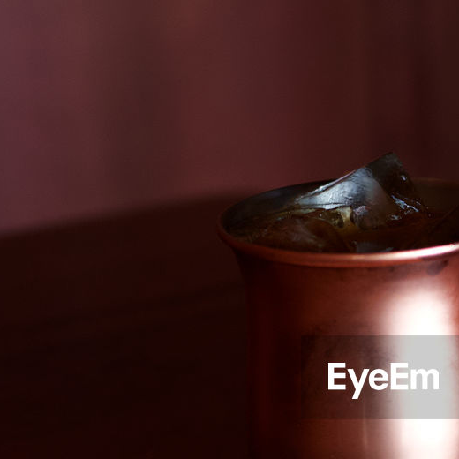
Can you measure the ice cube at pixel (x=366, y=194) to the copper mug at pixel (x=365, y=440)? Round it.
8 cm.
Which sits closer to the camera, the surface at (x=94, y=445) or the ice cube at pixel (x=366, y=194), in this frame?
The ice cube at pixel (x=366, y=194).
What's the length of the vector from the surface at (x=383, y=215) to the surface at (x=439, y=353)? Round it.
5 cm.
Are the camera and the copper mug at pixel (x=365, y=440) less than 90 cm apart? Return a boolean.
True
